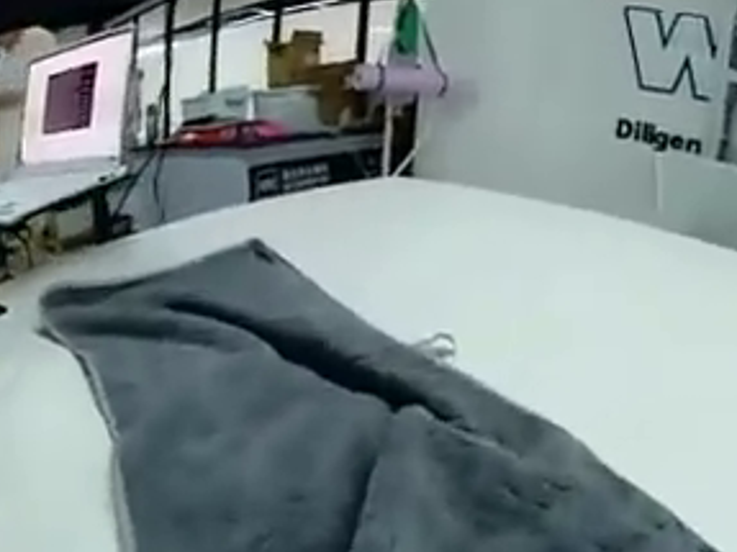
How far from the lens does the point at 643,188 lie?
2.46 metres

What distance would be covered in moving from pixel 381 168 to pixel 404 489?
295.1 centimetres

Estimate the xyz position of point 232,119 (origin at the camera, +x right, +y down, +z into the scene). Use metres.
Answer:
(-0.810, -0.921, 2.991)

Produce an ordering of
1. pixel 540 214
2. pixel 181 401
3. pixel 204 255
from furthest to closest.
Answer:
pixel 540 214
pixel 204 255
pixel 181 401

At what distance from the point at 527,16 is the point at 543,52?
249mm

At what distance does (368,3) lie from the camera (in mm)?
3889

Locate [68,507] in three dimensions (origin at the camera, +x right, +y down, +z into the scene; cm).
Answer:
(-19.4, 12.6, 27.5)

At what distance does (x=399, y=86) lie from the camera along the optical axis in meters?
2.64

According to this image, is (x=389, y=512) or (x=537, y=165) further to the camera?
(x=537, y=165)

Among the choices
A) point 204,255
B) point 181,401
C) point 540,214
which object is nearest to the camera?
point 181,401

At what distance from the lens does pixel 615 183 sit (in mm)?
2565

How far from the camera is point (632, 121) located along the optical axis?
242.2cm

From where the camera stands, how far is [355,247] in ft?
2.52

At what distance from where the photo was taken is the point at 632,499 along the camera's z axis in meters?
0.26

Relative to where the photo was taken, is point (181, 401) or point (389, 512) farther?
point (181, 401)

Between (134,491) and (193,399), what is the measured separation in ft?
0.34

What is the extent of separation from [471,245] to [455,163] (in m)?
2.49

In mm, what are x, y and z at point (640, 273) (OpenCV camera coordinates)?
(378, -14, 692)

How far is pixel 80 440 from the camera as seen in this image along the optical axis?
34.2 centimetres

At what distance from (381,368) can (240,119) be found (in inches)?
116.14

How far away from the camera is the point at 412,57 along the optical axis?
9.033 feet

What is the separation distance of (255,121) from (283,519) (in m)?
2.70

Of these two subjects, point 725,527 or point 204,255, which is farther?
point 204,255
